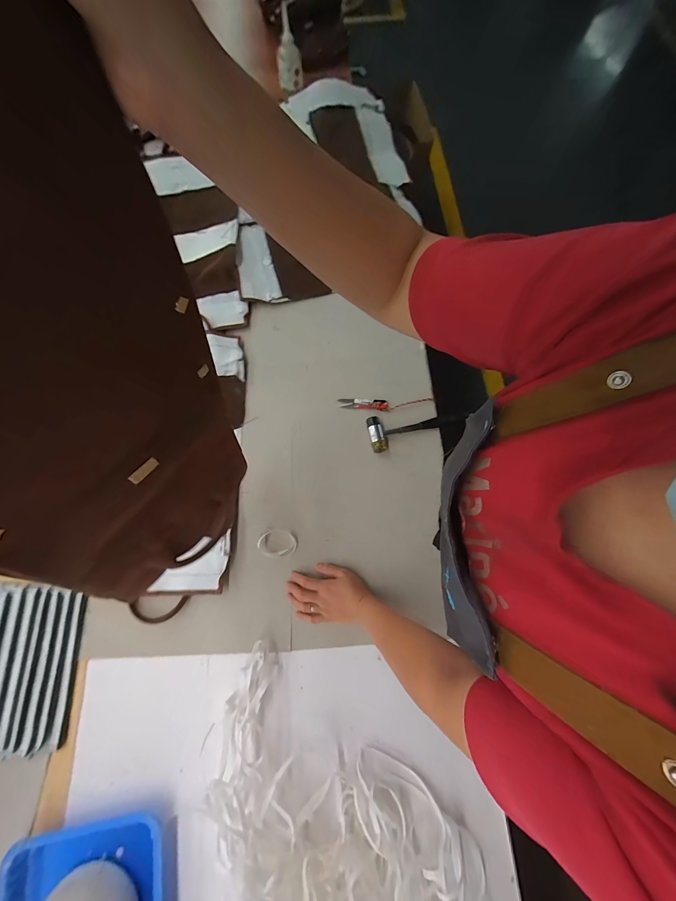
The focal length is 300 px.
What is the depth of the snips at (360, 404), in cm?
63.7
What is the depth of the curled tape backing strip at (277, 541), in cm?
56.6
